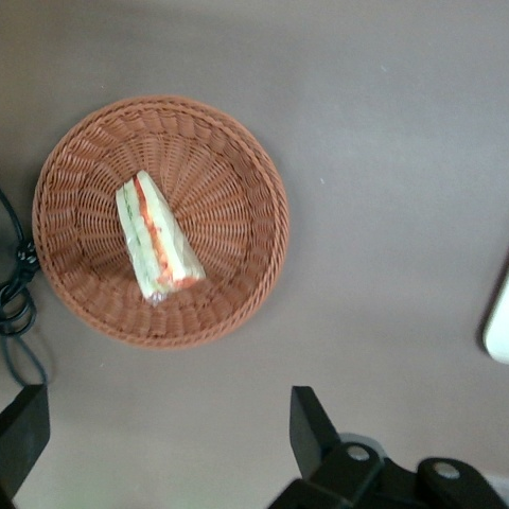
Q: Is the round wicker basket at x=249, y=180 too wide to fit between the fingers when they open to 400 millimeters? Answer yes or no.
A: No
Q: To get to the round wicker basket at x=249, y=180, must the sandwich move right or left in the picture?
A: Right
